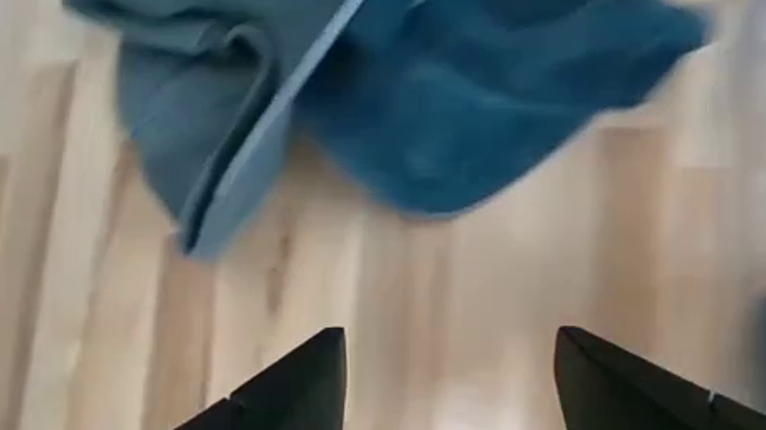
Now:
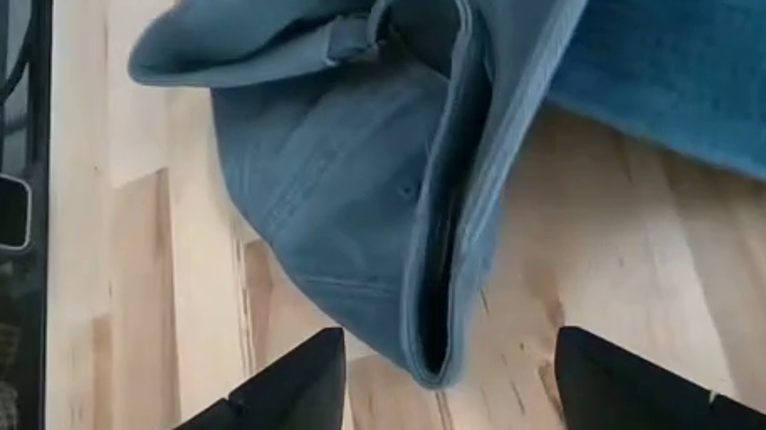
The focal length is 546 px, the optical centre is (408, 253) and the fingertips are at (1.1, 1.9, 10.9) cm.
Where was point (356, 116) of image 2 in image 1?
[206, 89]
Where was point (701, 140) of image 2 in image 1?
[365, 176]
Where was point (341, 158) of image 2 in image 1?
[192, 111]
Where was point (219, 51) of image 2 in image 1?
[128, 13]
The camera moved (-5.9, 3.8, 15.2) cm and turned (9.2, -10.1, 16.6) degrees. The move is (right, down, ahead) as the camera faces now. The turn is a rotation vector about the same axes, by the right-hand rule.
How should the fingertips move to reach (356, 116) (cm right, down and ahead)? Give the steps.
In image 1: (206, 89)
Lens distortion: small
With the camera's turn undone = (206, 89) rotated by (-9.2, 10.1, -16.6) degrees = (290, 231)
Disparity in y = 231 - 116 = 115 px
Pixels from centre = 231 - 253 = -22 px
Depth = (focal length * move down - pixels from centre * move ahead) / disparity = (546 * 3.8 - (-22) * 15.2) / 115 = (2074.8 - (-334.4)) / 115 = 2409.2 / 115 = 20.9 cm
Right of the camera = (x - centre x) * depth / focal length = (356 - 408) * 20.9 / 546 = -2.0 cm
Down from the camera = (y - centre y) * depth / focal length = (116 - 253) * 20.9 / 546 = -5.2 cm
Offset = (right, down, depth) - fingertips = (-2.0, -5.2, 20.9) - (1.1, 1.9, 10.9) = (-3.1, -7.1, 10.0) cm
Between the fingers? no
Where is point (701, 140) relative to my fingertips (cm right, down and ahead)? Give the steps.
In image 1: (365, 176)
Lens distortion: small
With the camera's turn undone = (365, 176) rotated by (-9.2, 10.1, -16.6) degrees = (453, 265)
Disparity in x = 453 - 701 = -248 px
Pixels from centre = 453 - 408 = 45 px
Depth = (focal length * move right - pixels from centre * move ahead) / disparity = (546 * (-5.9) - 45 * 15.2) / (-248) = (-3221.4 - 684) / (-248) = -3905.4 / (-248) = 15.7 cm
Right of the camera = (x - centre x) * depth / focal length = (701 - 408) * 15.7 / 546 = 8.4 cm
Down from the camera = (y - centre y) * depth / focal length = (140 - 253) * 15.7 / 546 = -3.2 cm
Offset = (right, down, depth) - fingertips = (8.4, -3.2, 15.7) - (1.1, 1.9, 10.9) = (7.3, -5.1, 4.8) cm
Between the fingers? no
